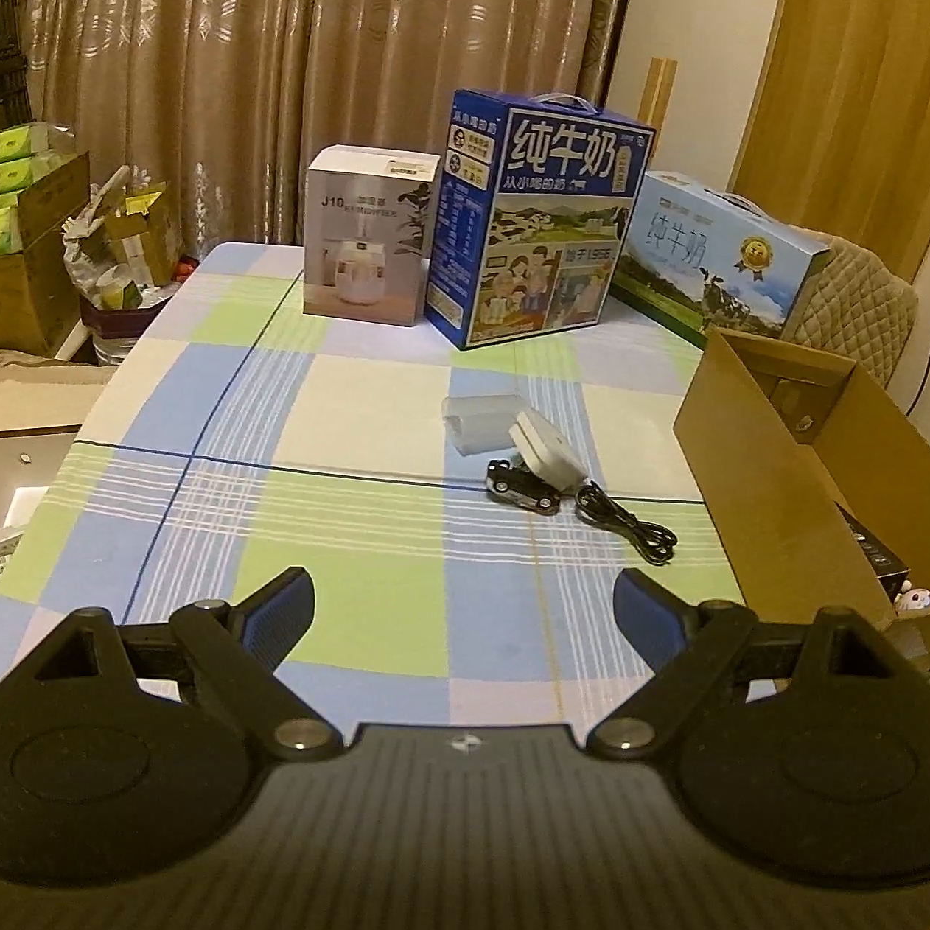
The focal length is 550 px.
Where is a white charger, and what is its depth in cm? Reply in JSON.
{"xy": [547, 441], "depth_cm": 43.0}
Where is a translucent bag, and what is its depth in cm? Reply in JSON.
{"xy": [480, 421], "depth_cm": 48.6}
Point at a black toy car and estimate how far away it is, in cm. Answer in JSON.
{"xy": [522, 487], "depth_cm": 43.7}
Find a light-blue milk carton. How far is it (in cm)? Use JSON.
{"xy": [716, 259], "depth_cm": 64.3}
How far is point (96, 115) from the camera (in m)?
1.176
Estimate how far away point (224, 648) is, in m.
0.079
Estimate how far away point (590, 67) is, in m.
1.214
